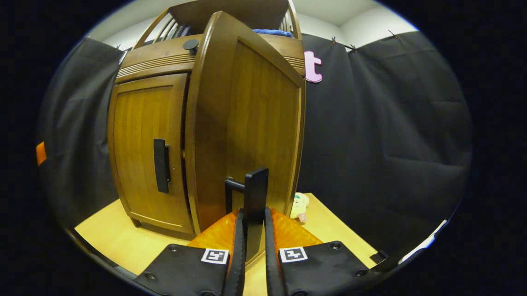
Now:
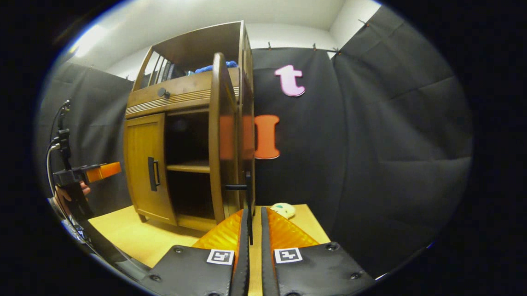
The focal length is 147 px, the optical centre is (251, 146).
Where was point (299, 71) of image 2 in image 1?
[319, 59]
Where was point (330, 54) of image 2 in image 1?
[346, 50]
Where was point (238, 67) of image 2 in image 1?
[296, 39]
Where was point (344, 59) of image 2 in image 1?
[360, 57]
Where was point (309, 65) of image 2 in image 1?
[327, 56]
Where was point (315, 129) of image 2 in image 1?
[328, 118]
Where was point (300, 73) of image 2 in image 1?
[320, 61]
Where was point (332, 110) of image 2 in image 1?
[345, 102]
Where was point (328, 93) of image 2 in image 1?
[343, 85]
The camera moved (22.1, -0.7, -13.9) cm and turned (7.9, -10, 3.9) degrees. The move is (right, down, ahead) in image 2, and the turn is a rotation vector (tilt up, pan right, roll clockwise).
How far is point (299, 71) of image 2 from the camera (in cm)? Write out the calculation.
In image 1: (319, 59)
Lens distortion: too large to triangulate
Estimated depth ≈ 97.1 cm
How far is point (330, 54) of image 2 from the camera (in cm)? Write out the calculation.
In image 1: (346, 50)
Lens distortion: too large to triangulate
Estimated depth ≈ 97.4 cm
